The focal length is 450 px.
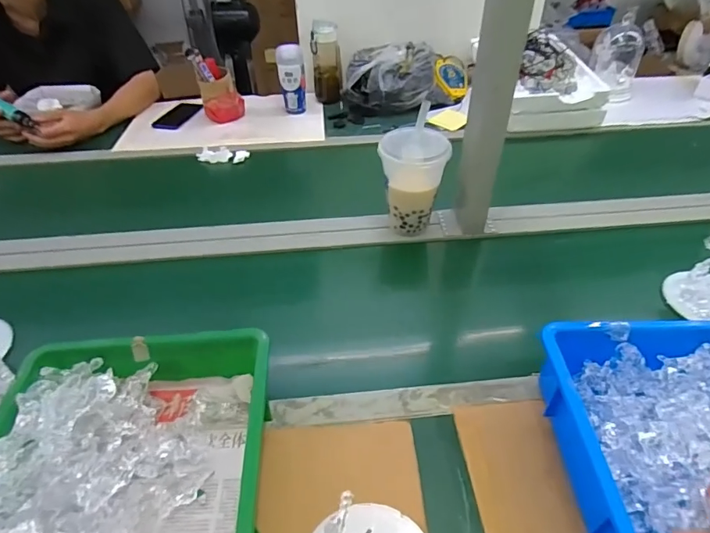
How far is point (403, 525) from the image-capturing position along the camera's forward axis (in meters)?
0.450

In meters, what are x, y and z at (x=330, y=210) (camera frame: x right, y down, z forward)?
(-0.073, -0.168, 1.340)

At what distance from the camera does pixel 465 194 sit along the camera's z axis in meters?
0.771

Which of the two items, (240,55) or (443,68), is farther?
(240,55)

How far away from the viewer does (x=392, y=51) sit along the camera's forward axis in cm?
113.3

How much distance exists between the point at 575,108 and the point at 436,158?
0.558m

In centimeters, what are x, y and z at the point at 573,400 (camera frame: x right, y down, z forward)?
(22.2, 13.6, 45.3)

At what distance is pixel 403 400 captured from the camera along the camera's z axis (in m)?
0.557

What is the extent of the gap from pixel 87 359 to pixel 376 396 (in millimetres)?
344

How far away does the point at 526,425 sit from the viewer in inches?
20.93

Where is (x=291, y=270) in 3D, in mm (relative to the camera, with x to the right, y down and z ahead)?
(-157, 8, 1111)

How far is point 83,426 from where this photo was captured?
19.07 inches

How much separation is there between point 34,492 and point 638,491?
57.4 centimetres

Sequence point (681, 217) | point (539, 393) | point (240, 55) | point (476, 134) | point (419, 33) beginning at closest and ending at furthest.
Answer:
point (539, 393), point (476, 134), point (681, 217), point (419, 33), point (240, 55)

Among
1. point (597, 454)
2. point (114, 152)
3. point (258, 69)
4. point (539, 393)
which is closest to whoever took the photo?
point (597, 454)

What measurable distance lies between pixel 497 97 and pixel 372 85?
552 millimetres

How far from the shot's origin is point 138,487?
1.550 feet

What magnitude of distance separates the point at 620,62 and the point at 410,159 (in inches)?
34.58

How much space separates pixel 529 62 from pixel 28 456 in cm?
121.4

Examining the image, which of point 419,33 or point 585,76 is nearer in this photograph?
point 585,76

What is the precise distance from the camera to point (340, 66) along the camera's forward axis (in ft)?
3.984

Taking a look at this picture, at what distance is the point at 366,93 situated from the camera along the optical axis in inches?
45.05

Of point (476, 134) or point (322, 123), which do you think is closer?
point (476, 134)
